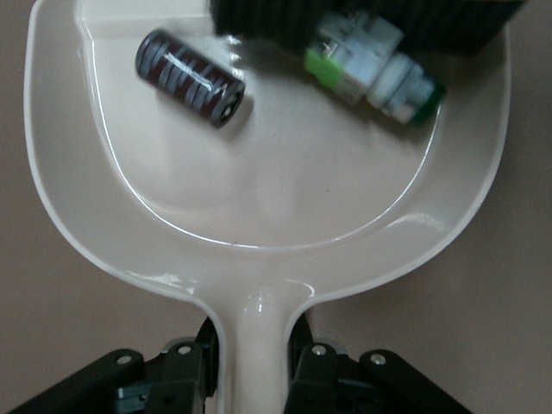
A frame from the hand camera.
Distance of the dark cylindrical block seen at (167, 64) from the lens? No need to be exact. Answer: 0.17 m
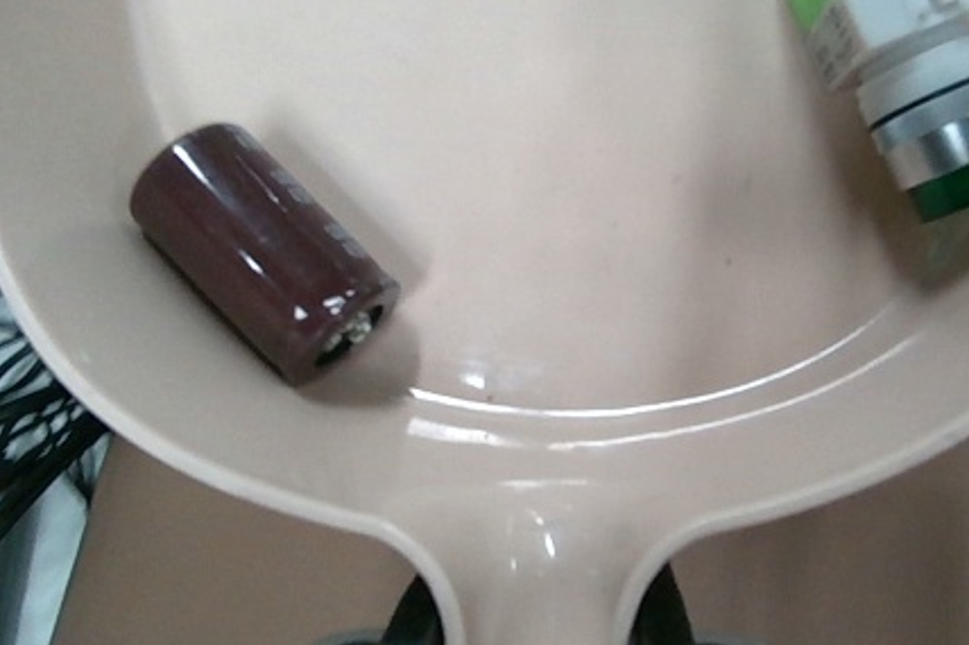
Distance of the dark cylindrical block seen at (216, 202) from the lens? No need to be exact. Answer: 0.19 m
